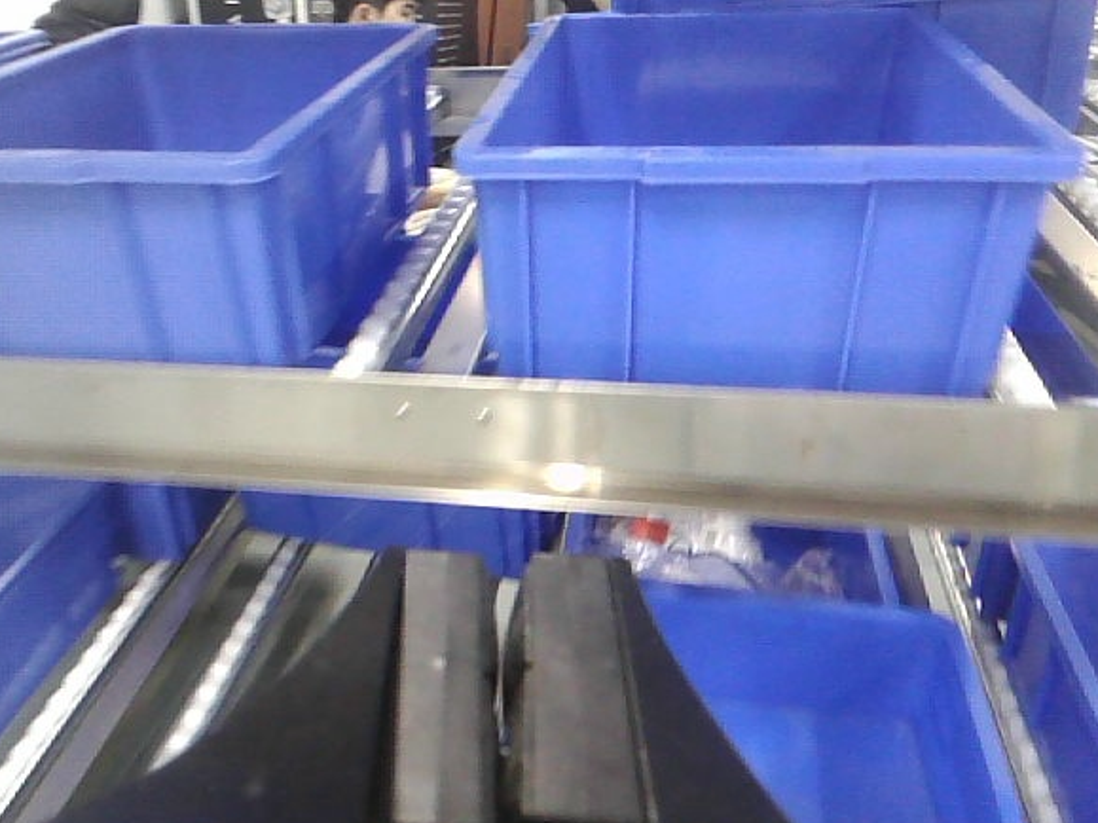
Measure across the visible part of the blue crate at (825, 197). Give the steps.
Real span: about 31.8 cm
Endpoints: (477, 182), (1038, 207)
Span in the image = sqrt((1038 - 477)^2 + (207 - 182)^2) = 562 px
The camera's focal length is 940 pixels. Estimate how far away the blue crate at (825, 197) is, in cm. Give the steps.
Distance = focal length * real span / span in the image = 940 * 31.8 / 562 = 53.2 cm
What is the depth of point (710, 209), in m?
0.56
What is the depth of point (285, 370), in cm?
61.4
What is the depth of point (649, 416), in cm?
55.6
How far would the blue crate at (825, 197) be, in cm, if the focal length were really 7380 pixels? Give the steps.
Distance = focal length * real span / span in the image = 7380 * 31.8 / 562 = 417.6 cm
